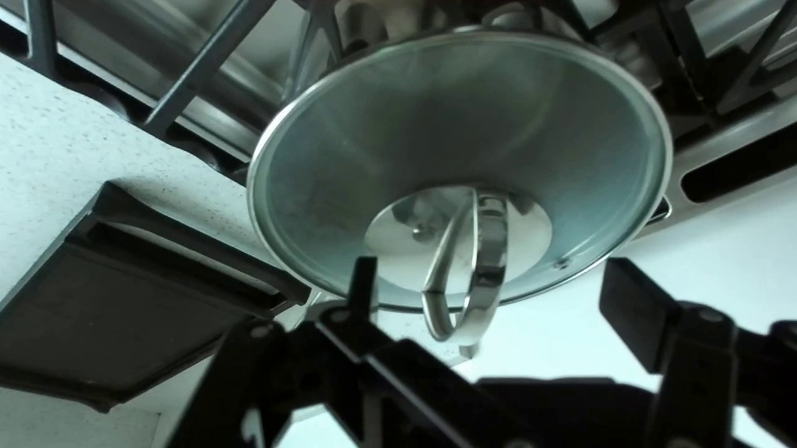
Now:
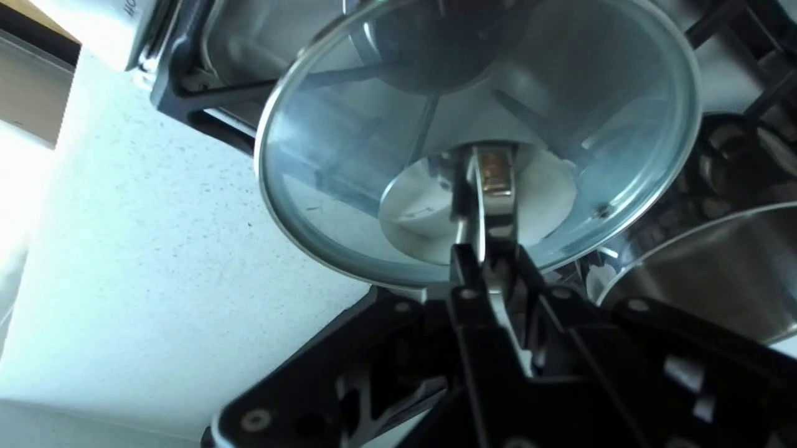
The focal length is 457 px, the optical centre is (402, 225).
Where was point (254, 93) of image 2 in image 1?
out of view
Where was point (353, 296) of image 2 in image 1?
[83, 195]
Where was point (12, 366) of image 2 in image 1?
out of view
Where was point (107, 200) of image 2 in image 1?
out of view
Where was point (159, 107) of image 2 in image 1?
out of view
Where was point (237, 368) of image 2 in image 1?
out of view
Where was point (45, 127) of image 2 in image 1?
out of view
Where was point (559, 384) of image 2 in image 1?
on the gripper
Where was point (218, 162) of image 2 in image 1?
out of view
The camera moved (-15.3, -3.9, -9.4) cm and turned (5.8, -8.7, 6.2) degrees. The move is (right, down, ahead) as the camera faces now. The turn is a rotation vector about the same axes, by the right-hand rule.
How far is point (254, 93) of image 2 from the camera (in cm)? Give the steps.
In image 1: out of view, so can't triangulate
Depth by eye ≈ 29.2 cm
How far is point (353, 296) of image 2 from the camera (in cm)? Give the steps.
In image 1: (83, 195)
Lens distortion: small
With the camera's turn undone = (83, 195) rotated by (-5.8, 8.7, -6.2) degrees = (178, 270)
Disparity in x = 178 - 353 = -175 px
Pixels from centre = 178 - 402 = -224 px
Depth = (focal length × move right - pixels from centre × move ahead) / disparity = (457 × (-15.3) - (-224) × (-9.4)) / (-175) = (-6992.1 - 2105.6) / (-175) = -9097.7 / (-175) = 52.0 cm
